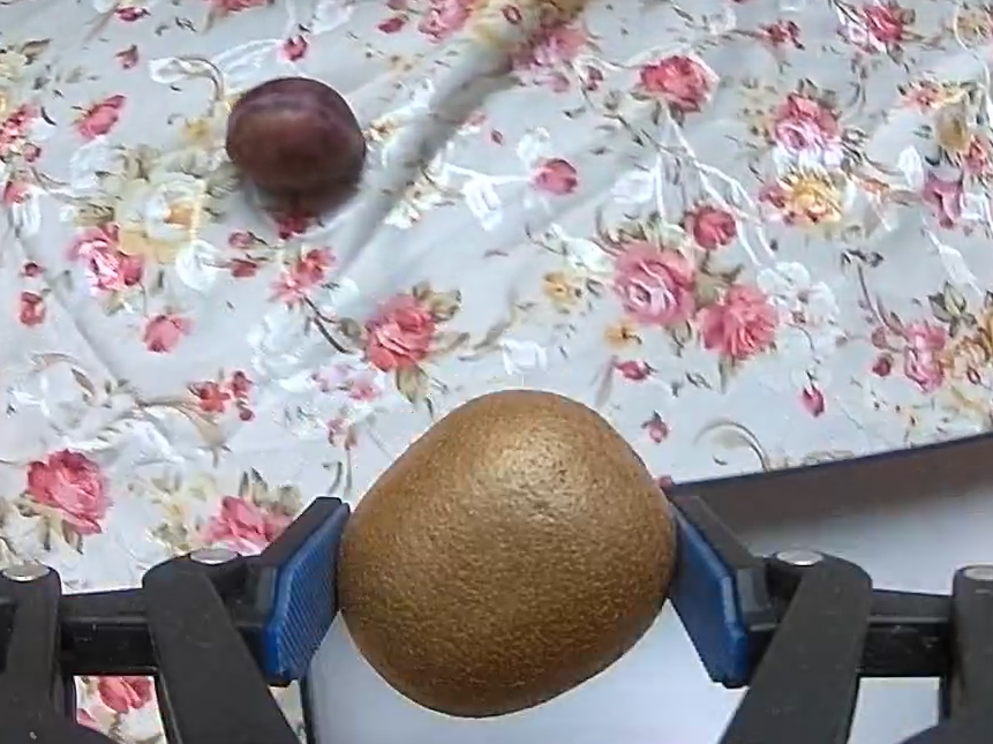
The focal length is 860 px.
Depth estimate for the kiwi near (508, 555), please. A rough figure will do.
approximately 12cm
Which is more close to camera, the plum near (296, 138) or the flowered cloth?
the plum
Before the grasp: does the plum near (296, 138) fit within a 10cm grip aperture?
yep
